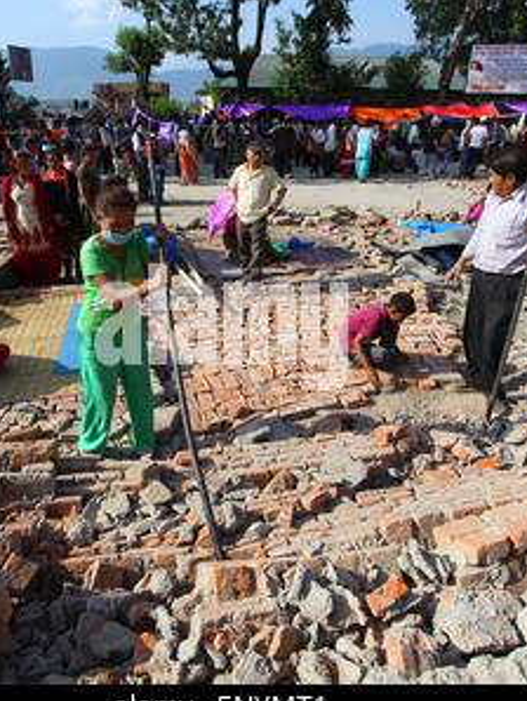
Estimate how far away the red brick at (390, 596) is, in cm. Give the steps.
Opposite edges: (369, 610), (406, 579)
Physical size ~ 20.0 cm
Apparent size = sqrt((406 - 369)**2 + (610 - 579)**2) = 48 px
Focal length ~ 660 px
Distance = focal length * physical size / apparent size = 660 * 20.0 / 48 = 275.0 cm
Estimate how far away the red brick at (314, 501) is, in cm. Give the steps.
Opposite edges: (299, 500), (334, 500)
Physical size ~ 18.1 cm
Apparent size = 334 - 299 = 35 px
Distance = focal length * physical size / apparent size = 660 * 18.1 / 35 = 341.3 cm
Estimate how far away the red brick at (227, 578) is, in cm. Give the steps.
Opposite edges: (195, 582), (258, 582)
Physical size ~ 26.2 cm
Apparent size = 258 - 195 = 63 px
Distance = focal length * physical size / apparent size = 660 * 26.2 / 63 = 274.5 cm
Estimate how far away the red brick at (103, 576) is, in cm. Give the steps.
Opposite edges: (87, 574), (125, 574)
Physical size ~ 16.7 cm
Apparent size = 125 - 87 = 38 px
Distance = focal length * physical size / apparent size = 660 * 16.7 / 38 = 290.1 cm
